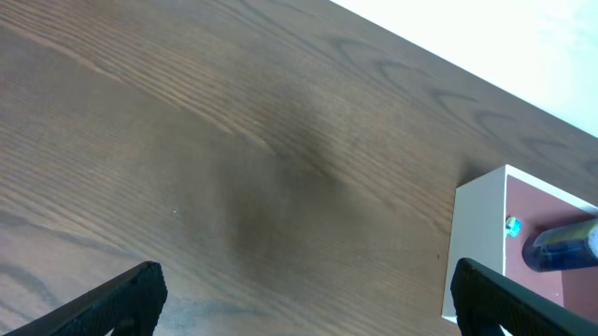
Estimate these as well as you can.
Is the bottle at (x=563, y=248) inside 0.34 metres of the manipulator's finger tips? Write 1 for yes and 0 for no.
0
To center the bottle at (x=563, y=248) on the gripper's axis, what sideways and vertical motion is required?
0.322 metres right, then 0.179 metres down
